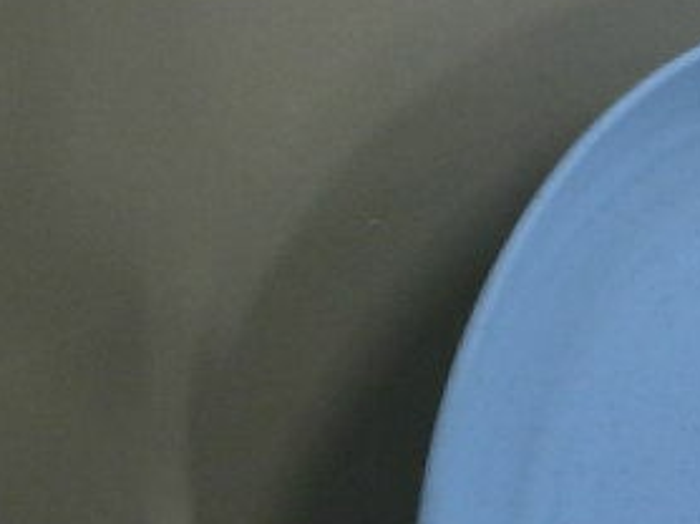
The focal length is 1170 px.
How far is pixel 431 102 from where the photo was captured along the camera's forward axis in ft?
0.719

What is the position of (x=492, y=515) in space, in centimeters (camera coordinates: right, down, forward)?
(2.6, 4.5, 21.5)

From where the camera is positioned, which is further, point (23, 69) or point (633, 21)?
point (633, 21)

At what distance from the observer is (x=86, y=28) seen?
0.657 feet

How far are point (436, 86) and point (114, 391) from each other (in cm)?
7.8

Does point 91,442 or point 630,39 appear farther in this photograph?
point 630,39

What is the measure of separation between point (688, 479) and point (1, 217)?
0.450ft

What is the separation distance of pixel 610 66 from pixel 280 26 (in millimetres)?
68

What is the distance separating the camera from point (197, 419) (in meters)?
0.210

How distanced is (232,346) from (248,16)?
0.058m

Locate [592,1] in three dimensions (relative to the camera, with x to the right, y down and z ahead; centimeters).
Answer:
(4.8, -5.2, 22.9)

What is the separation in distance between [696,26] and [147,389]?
130 mm

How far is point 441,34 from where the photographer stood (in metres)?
0.219

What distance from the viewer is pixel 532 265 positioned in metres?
0.212

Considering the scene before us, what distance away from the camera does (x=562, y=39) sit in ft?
0.744

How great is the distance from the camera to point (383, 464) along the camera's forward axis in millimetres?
219

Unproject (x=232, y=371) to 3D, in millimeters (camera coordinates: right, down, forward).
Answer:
(-20, 19, 211)

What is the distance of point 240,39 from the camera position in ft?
0.683

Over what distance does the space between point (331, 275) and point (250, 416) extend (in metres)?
0.028

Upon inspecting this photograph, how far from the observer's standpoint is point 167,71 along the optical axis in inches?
8.06
